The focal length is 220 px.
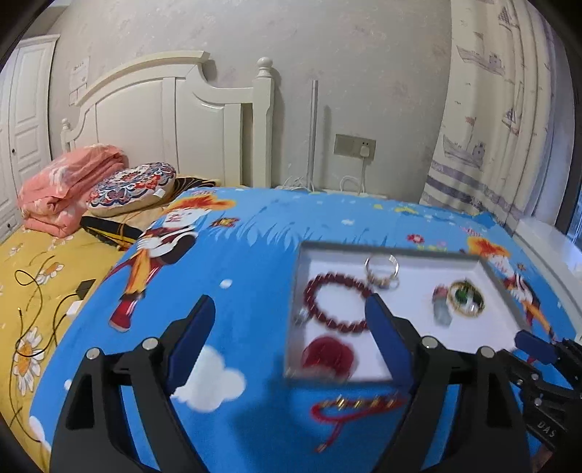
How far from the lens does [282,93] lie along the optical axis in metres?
0.776

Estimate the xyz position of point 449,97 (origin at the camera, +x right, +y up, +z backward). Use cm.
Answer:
(55.7, 49.9, -51.7)

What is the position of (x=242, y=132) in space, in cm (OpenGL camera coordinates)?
(-19.8, 44.7, -84.9)

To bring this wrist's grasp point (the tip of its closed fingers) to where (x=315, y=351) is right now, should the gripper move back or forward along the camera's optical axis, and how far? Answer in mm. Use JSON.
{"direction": "forward", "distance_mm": 28}

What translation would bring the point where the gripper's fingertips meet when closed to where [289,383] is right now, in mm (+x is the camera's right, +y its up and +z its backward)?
(0, -73, -13)

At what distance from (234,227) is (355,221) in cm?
21.2

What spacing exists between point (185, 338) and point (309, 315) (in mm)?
153

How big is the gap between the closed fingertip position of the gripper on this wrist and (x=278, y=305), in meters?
0.105

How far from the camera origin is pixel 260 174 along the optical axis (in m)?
0.916

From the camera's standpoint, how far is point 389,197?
961 mm

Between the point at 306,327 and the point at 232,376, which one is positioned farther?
the point at 306,327

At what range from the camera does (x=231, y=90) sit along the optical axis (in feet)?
2.406

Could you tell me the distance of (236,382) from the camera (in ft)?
0.501

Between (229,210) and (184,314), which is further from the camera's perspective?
(229,210)

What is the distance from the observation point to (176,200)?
0.430m

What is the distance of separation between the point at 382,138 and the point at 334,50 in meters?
0.430

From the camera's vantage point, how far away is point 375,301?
102mm

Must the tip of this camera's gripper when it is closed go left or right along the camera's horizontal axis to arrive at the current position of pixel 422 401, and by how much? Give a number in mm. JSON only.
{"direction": "right", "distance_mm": 38}

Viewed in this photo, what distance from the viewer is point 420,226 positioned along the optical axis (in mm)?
394

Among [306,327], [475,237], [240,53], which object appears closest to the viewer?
[306,327]

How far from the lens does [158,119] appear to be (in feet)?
2.668

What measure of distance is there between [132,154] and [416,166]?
1.411m

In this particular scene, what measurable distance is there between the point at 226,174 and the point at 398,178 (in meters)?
0.772

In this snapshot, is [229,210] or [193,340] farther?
[229,210]

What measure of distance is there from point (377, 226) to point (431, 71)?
87.2cm

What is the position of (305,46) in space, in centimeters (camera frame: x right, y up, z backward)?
(5.9, 77.7, -65.3)

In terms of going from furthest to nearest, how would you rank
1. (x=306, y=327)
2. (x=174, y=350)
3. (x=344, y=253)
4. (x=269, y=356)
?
(x=344, y=253), (x=306, y=327), (x=269, y=356), (x=174, y=350)
